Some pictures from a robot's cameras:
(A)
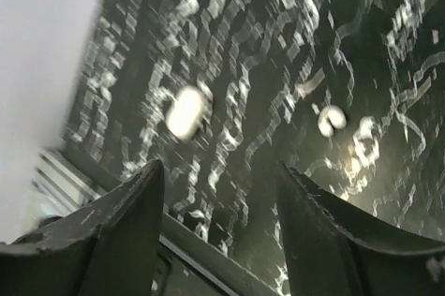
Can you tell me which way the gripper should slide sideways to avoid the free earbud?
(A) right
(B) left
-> B
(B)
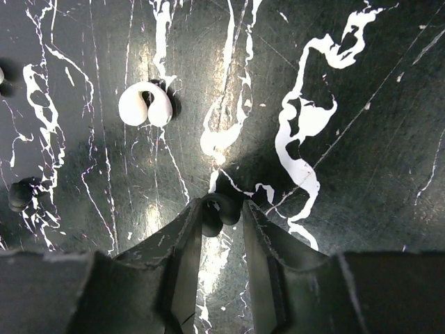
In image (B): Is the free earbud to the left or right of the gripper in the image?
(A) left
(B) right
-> A
